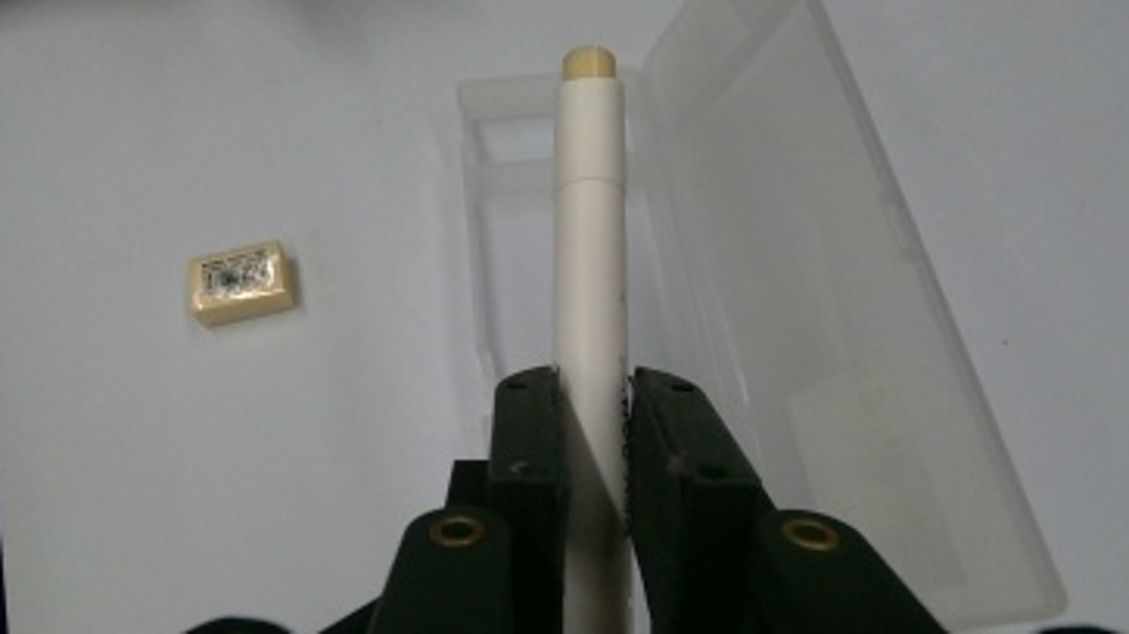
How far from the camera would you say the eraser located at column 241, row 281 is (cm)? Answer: 23.2 cm
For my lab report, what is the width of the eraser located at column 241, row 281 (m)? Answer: 0.034 m
